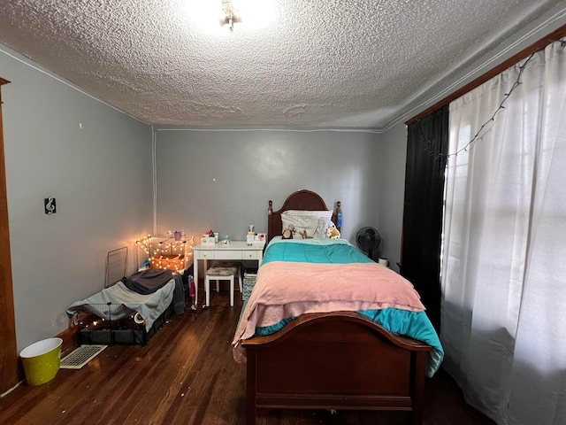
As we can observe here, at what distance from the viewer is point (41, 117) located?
188 cm

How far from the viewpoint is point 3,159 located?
1.62 m

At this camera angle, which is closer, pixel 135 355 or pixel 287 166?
pixel 135 355

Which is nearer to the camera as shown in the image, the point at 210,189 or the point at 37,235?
the point at 37,235

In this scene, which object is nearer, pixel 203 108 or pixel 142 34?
pixel 142 34

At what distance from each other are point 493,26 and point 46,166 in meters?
3.30

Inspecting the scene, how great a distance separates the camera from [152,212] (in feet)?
11.3

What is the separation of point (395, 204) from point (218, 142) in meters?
2.58

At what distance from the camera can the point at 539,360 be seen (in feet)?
3.86

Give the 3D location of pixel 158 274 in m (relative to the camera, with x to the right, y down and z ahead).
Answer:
(-1.51, 0.76, 2.86)

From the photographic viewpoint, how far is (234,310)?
288 cm

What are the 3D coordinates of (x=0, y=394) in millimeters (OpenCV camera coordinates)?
(-1917, 1233, 1597)

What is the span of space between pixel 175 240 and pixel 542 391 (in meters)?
3.62

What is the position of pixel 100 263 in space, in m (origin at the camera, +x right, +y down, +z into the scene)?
(-1.95, 0.54, 2.51)

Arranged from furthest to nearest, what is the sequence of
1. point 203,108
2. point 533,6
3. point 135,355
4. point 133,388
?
point 203,108 > point 135,355 > point 133,388 > point 533,6

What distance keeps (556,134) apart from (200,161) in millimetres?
3459

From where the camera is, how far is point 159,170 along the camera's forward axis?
346cm

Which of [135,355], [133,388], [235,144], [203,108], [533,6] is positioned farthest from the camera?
[235,144]

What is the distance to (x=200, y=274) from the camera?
351 cm

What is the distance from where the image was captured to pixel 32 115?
5.94ft

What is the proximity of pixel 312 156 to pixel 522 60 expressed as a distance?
2.32 meters

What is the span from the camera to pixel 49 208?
193cm

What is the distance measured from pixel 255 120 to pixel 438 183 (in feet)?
7.45
